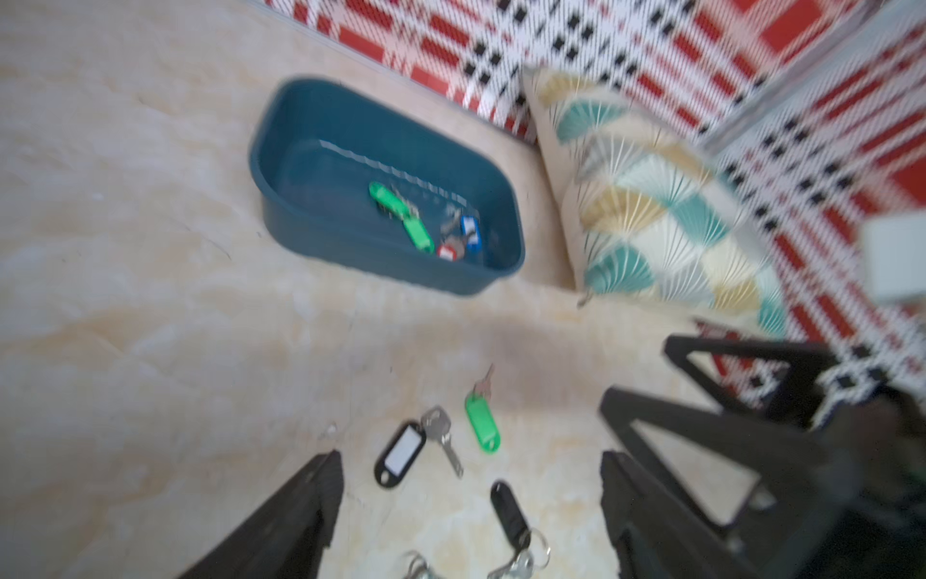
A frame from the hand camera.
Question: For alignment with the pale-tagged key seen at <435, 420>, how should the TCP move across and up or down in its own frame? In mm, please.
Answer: Aligning the claw with the pale-tagged key seen at <435, 420> in the tool frame takes 27 mm to the left and 129 mm down.

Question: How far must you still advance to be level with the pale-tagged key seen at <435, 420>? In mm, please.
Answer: Ignoring sideways offset, the pale-tagged key seen at <435, 420> is ahead of the fingertips along the approach axis by 133 mm.

